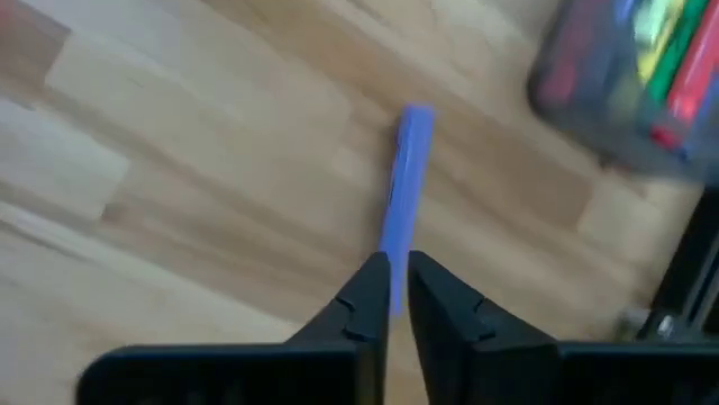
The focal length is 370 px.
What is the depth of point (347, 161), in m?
0.210
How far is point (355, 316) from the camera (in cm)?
6.6
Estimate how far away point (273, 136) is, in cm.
20.0
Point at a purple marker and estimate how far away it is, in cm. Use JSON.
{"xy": [418, 117], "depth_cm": 20.8}
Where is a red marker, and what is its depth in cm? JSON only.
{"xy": [692, 80], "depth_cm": 21.8}
